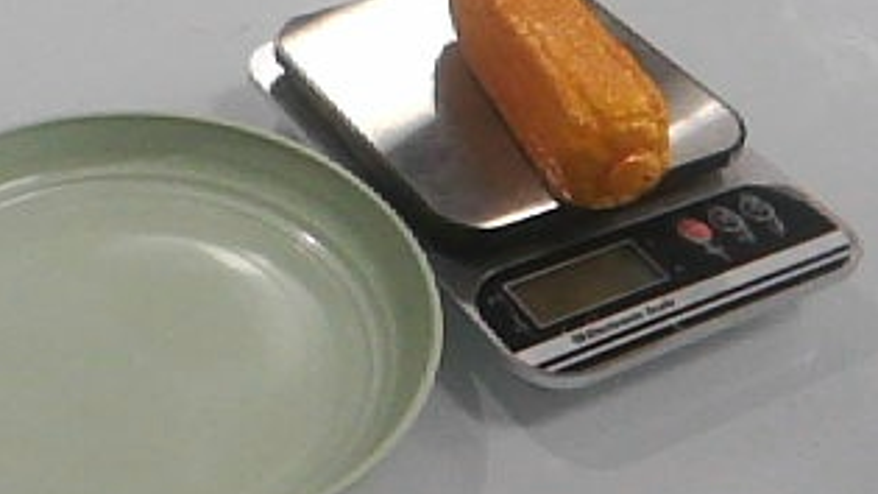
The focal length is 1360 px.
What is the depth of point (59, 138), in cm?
49.8
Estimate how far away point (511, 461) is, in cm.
43.0
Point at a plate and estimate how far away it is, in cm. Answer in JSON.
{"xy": [160, 327], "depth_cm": 45.5}
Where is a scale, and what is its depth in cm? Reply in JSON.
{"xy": [575, 291], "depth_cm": 45.3}
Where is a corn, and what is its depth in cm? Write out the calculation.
Location: (581, 104)
Edge pixels: (499, 109), (610, 35)
Size in the image = sqrt((610 - 499)^2 + (109 - 35)^2) = 133 px
Physical size: about 4.4 cm
Distance = focal length * physical size / size in the image = 1360 * 4.4 / 133 = 45.0 cm
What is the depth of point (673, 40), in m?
0.616
